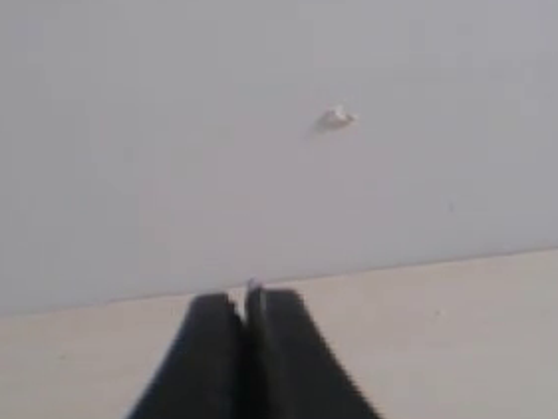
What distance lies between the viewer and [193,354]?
100 millimetres

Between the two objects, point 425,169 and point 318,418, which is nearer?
point 318,418

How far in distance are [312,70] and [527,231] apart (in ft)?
0.72

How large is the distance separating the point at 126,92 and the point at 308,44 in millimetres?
131

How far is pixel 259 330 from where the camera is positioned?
0.349 feet

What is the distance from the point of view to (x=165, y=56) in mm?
660

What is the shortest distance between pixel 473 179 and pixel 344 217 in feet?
0.33

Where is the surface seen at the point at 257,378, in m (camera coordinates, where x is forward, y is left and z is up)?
(0.097, 0.002, -0.016)

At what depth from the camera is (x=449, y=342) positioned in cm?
66.2

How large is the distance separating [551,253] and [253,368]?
70.7 centimetres

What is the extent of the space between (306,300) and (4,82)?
267 mm

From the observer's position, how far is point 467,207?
29.60 inches

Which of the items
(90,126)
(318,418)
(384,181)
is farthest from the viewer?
(384,181)

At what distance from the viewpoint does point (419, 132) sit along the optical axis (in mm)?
717

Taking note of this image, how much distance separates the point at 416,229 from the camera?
2.473ft

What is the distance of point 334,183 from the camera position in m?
0.72

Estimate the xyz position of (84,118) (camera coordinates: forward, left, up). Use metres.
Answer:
(0.670, 0.135, 0.063)

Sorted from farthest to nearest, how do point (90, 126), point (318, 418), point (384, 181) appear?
point (384, 181), point (90, 126), point (318, 418)

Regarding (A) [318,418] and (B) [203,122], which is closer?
(A) [318,418]

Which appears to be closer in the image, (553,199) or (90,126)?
(90,126)

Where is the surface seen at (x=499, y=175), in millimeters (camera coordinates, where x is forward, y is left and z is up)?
(744, -165, 26)

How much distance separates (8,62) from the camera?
64.4 cm

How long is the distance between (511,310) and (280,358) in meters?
0.62
